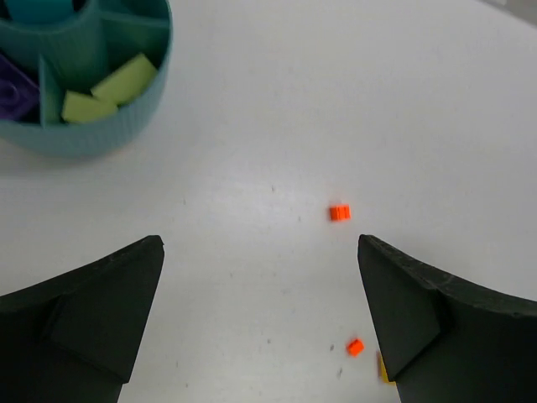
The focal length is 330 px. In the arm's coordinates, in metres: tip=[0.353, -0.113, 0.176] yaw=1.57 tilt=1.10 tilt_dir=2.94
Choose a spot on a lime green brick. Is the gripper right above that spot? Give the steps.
Lime green brick: at (126, 84)
Where the gripper would land: (199, 253)
Gap right in the picture ≈ -0.067 m
Gap up in the picture ≈ 0.118 m
Picture right, in the arm's axes = (cos(yaw), sin(yaw)) = (cos(1.57), sin(1.57)) = (0.001, 1.000)
Picture up, in the arm's axes = (-sin(yaw), cos(yaw)) = (-1.000, 0.001)
Move = gap right × picture right + gap up × picture up = -0.067 × (0.001, 1.000) + 0.118 × (-1.000, 0.001) = (-0.118, -0.067) m
Target = tip + move = (0.353, -0.113) + (-0.118, -0.067) = (0.235, -0.180) m
Length of the move = √((-0.118)² + (-0.067)²) = 0.136 m
Lined up (within 0.02 m)? 0.136 ≥ 0.02, so no
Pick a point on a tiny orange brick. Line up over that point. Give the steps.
Tiny orange brick: at (355, 348)
Where the gripper would land: (199, 253)
Gap right in the picture ≈ 0.162 m
Gap up in the picture ≈ -0.097 m
Picture right, in the arm's axes = (cos(yaw), sin(yaw)) = (cos(1.57), sin(1.57)) = (0.001, 1.000)
Picture up, in the arm's axes = (-sin(yaw), cos(yaw)) = (-1.000, 0.001)
Move = gap right × picture right + gap up × picture up = 0.162 × (0.001, 1.000) + (-0.097) × (-1.000, 0.001) = (0.097, 0.162) m
Target = tip + move = (0.353, -0.113) + (0.097, 0.162) = (0.450, 0.049) m
Length of the move = √(0.097² + 0.162²) = 0.189 m
Lined up before moving (within 0.02 m)? 0.189 ≥ 0.02, so no
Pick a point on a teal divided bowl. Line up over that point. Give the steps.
Teal divided bowl: at (71, 54)
Where the gripper would land: (199, 253)
Gap right in the picture ≈ -0.094 m
Gap up in the picture ≈ 0.112 m
Picture right, in the arm's axes = (cos(yaw), sin(yaw)) = (cos(1.57), sin(1.57)) = (0.001, 1.000)
Picture up, in the arm's axes = (-sin(yaw), cos(yaw)) = (-1.000, 0.001)
Move = gap right × picture right + gap up × picture up = -0.094 × (0.001, 1.000) + 0.112 × (-1.000, 0.001) = (-0.112, -0.094) m
Target = tip + move = (0.353, -0.113) + (-0.112, -0.094) = (0.241, -0.207) m
Length of the move = √((-0.112)² + (-0.094)²) = 0.146 m
Lined up before moving (within 0.02 m)? 0.146 ≥ 0.02, so no
